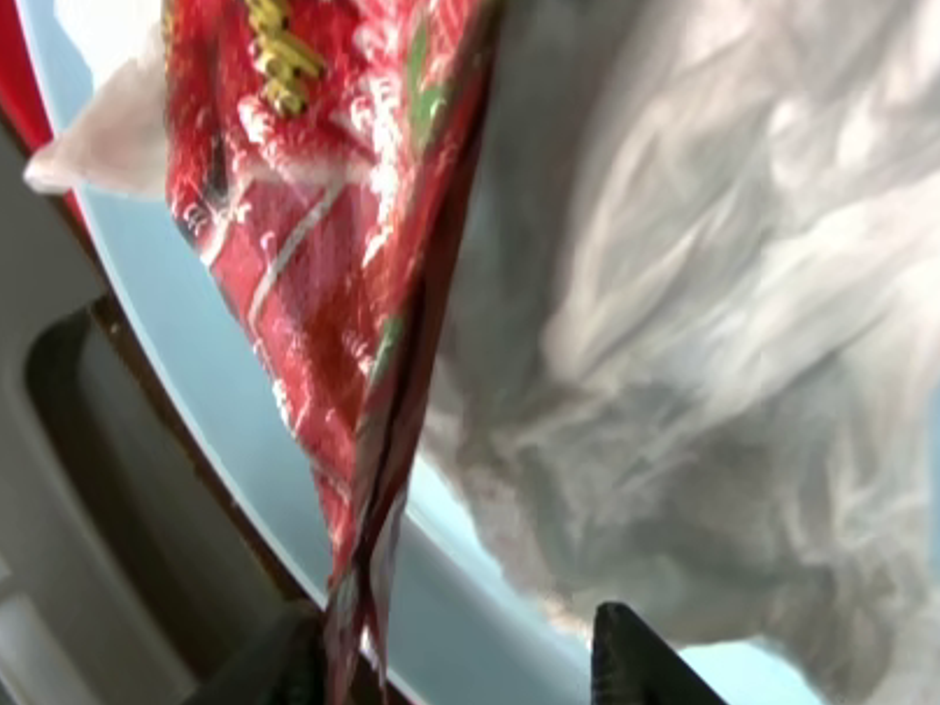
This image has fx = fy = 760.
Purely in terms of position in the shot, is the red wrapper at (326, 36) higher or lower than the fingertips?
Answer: higher
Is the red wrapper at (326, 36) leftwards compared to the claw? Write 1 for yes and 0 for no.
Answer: 1
